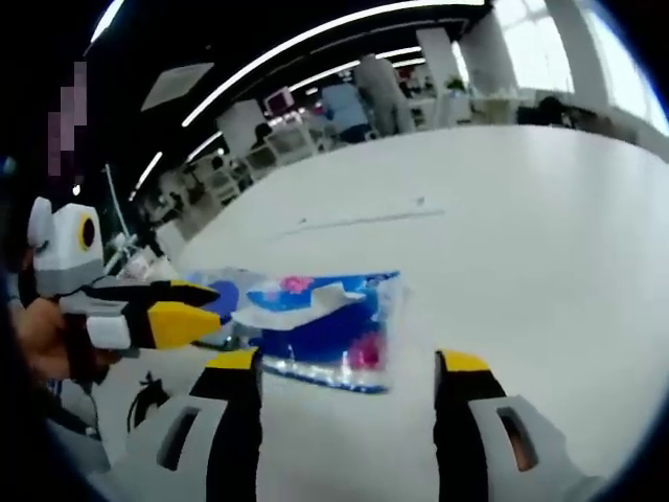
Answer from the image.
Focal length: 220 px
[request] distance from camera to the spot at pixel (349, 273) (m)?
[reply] 0.242
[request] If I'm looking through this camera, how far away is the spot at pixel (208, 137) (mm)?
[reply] 4050
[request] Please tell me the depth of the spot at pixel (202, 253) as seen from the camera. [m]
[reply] 0.479
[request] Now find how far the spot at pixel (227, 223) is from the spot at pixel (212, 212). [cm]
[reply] 459.3
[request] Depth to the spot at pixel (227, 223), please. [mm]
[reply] 585
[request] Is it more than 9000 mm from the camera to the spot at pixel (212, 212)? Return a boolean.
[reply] False
